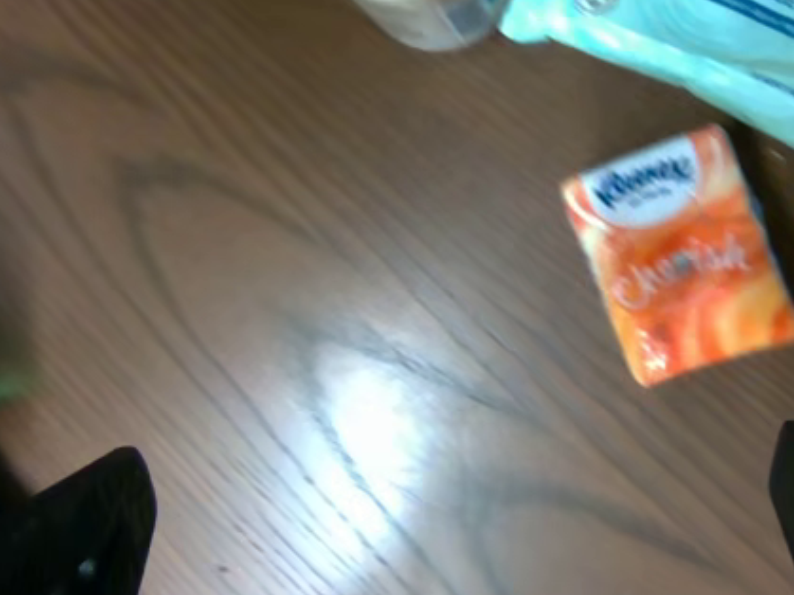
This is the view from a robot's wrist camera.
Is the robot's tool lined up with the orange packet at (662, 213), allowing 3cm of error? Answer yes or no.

no

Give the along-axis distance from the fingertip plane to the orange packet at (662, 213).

111mm

